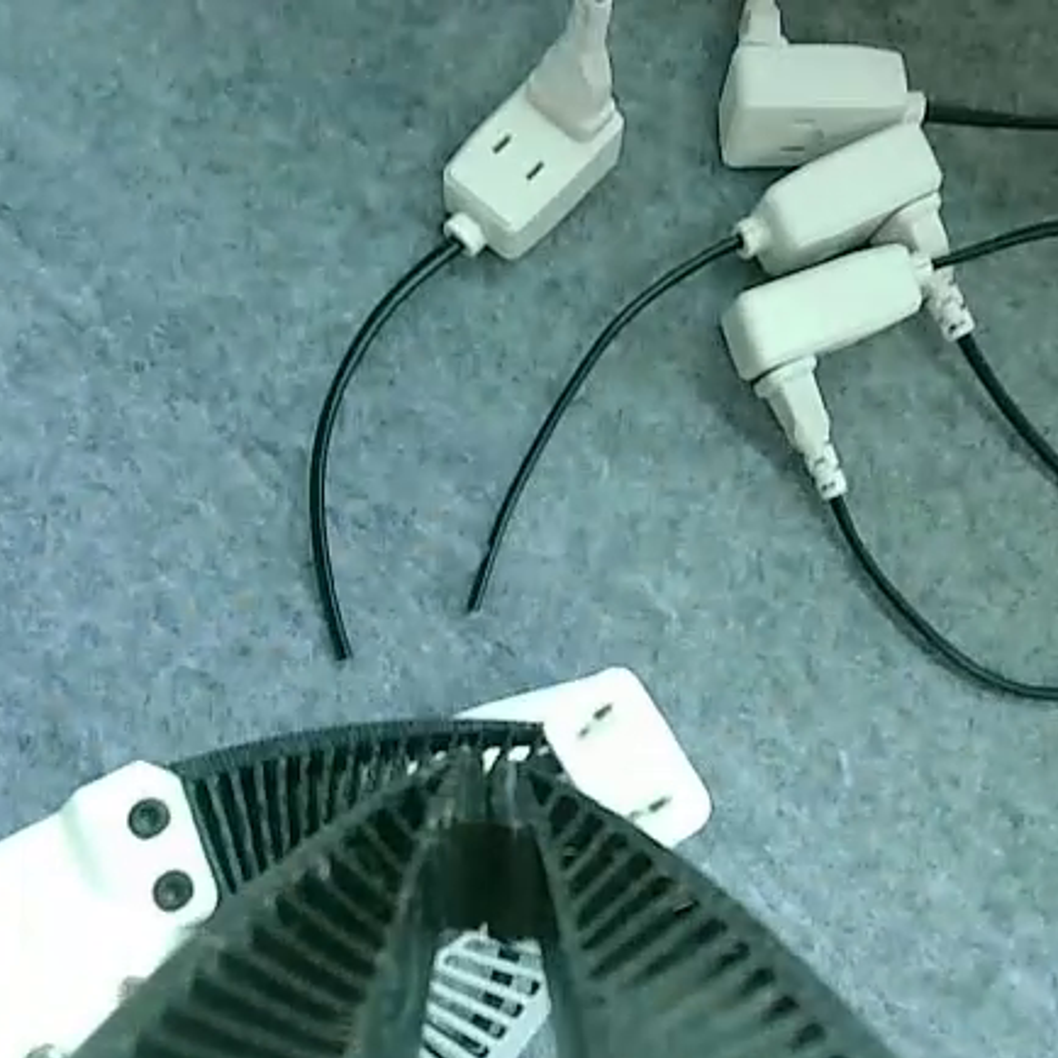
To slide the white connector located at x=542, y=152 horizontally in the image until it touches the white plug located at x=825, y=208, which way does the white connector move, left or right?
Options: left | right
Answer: right
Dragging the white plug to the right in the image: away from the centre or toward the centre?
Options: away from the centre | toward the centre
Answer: away from the centre
